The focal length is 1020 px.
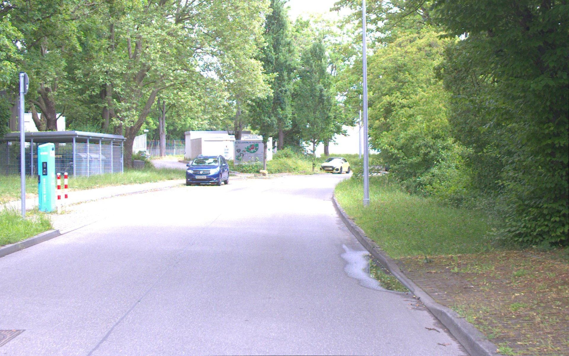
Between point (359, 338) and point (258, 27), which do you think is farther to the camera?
point (258, 27)

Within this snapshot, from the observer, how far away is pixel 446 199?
27.7 m

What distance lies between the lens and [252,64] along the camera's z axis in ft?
200

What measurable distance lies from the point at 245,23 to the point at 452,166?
3076 cm

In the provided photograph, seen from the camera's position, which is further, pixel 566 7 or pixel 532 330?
pixel 566 7

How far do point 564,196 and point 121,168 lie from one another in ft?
143

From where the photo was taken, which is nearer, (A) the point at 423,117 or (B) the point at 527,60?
(B) the point at 527,60

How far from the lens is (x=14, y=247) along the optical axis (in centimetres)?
1534

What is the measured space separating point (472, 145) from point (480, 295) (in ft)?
51.1

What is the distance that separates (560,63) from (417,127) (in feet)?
68.6

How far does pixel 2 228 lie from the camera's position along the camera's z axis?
16.5 metres

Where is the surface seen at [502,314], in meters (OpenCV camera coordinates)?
(2.01, 1.28, 9.30)

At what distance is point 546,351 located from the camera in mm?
7519

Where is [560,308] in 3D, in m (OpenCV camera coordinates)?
(2.60, 1.25, 9.50)

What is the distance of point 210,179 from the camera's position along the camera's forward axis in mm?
49898

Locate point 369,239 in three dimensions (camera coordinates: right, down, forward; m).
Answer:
(1.57, 1.17, 18.29)

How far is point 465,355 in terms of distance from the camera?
8089 mm

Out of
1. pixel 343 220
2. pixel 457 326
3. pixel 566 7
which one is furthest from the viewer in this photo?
pixel 343 220

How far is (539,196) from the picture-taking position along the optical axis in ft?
48.2

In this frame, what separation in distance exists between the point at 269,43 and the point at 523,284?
2065 inches

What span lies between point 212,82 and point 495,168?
35661 millimetres

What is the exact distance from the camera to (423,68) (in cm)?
3778

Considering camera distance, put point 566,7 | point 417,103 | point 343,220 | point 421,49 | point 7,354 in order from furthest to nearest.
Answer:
point 421,49 → point 417,103 → point 343,220 → point 566,7 → point 7,354
